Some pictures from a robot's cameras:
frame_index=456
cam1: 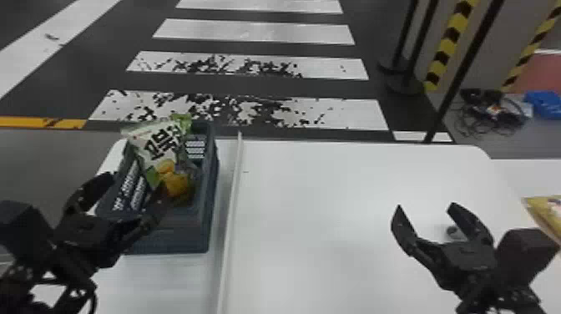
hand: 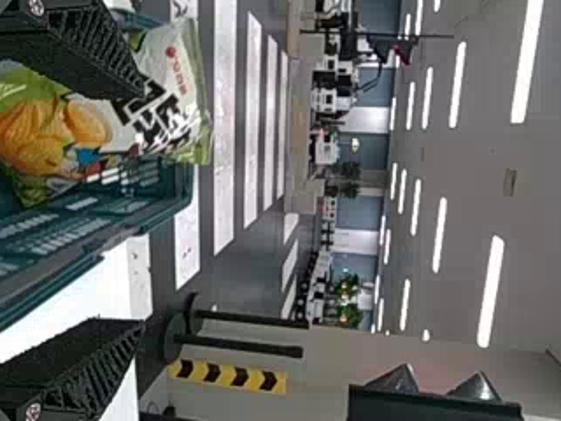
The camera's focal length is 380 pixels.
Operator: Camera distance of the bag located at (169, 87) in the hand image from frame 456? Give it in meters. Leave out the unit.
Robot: 0.35
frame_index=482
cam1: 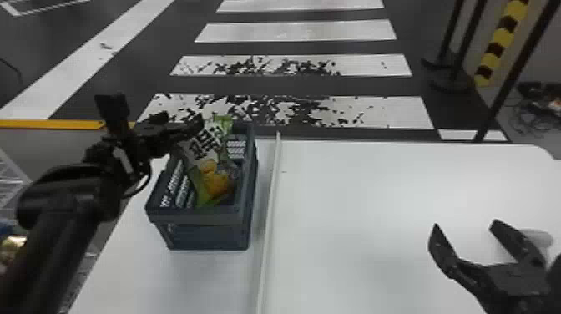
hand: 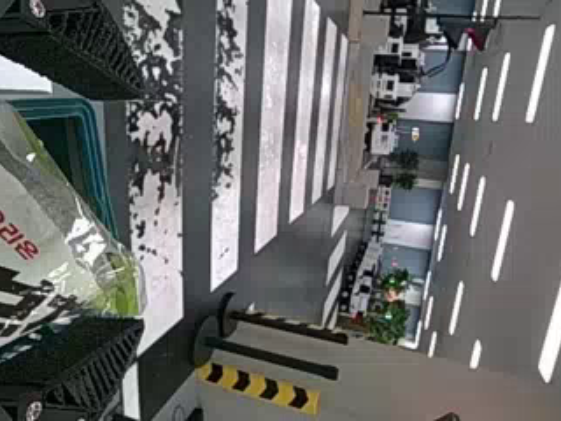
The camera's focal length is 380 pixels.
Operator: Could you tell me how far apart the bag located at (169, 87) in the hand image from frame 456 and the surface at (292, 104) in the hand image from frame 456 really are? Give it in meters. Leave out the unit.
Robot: 6.64
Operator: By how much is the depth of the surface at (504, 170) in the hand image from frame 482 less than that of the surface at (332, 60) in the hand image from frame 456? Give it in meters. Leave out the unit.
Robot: 2.44
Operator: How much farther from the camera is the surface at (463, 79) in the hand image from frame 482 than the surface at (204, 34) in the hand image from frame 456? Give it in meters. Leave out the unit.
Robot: 10.11
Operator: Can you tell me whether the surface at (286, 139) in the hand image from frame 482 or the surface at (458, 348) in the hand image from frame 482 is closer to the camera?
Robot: surface at (286, 139) in the hand image from frame 482
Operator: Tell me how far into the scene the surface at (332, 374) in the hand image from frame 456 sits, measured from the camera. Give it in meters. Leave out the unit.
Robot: 2.54
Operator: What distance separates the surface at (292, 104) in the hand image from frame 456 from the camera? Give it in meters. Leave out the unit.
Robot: 6.74
